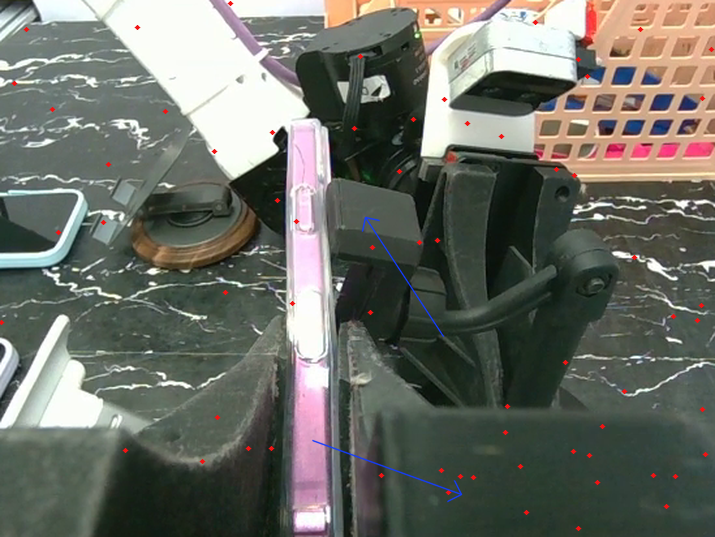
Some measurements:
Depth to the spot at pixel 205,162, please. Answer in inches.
Its depth is about 18.7 in.
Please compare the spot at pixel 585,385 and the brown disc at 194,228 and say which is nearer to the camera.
The spot at pixel 585,385 is closer.
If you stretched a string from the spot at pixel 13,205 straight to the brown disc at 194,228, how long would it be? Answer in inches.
They're about 6.0 in apart.
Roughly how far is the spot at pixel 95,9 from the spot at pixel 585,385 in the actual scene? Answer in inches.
Just about 13.7 in.
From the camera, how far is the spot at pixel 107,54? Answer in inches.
It's roughly 24.7 in from the lens.
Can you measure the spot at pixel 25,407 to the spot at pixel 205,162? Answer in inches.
~12.0 in
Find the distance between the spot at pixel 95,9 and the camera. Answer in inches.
The camera is 12.3 in from the spot at pixel 95,9.
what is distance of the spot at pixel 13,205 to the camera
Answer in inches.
Maybe 16.5 in.
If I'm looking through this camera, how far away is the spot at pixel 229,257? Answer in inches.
The camera is 15.5 in from the spot at pixel 229,257.
